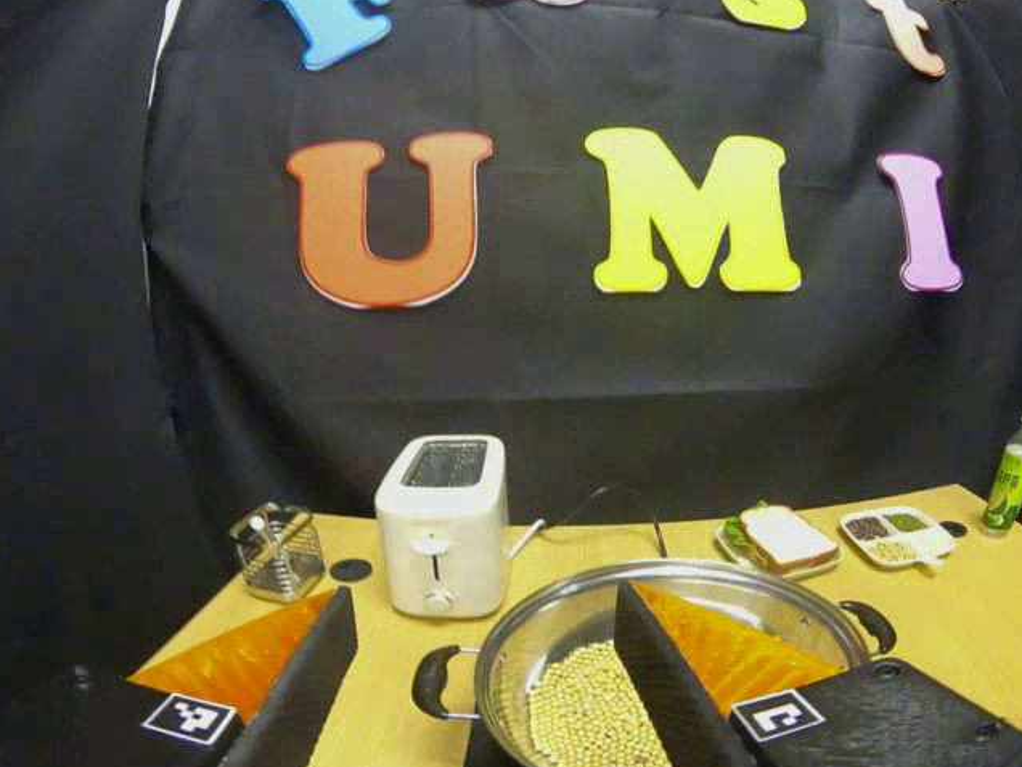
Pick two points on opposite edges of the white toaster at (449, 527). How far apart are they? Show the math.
True size ≈ 12.0 cm
Edges: (380, 527), (508, 527)
Size in the image = 508 - 380 = 128 px
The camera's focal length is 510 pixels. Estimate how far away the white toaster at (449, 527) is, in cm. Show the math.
Distance = focal length * true size / size in the image = 510 * 12.0 / 128 = 47.8 cm
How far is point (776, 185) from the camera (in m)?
0.69
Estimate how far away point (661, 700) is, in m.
0.09
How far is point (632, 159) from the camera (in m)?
0.70
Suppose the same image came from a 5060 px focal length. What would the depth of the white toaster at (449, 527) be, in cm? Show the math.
Distance = focal length * true size / size in the image = 5060 * 12.0 / 128 = 474.4 cm
